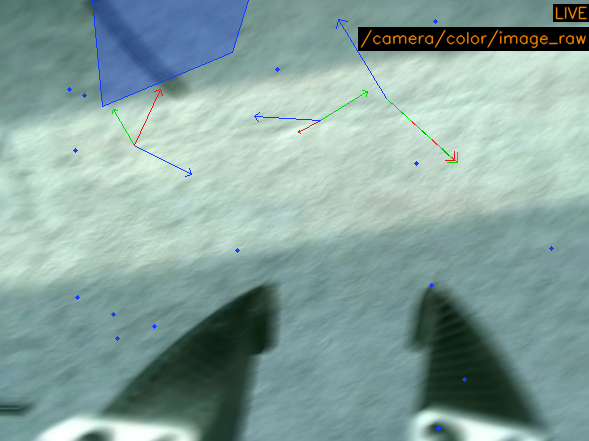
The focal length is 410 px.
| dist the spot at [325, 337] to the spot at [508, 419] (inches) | 6 |
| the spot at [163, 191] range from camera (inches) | 9 |
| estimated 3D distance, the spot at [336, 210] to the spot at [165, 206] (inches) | 4 |
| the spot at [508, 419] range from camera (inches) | 3 |
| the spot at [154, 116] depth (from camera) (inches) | 8 |
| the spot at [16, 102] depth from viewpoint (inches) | 8 |
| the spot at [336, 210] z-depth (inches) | 9 |
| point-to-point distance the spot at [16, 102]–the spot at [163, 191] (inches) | 3 |
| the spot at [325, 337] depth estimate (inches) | 9 |
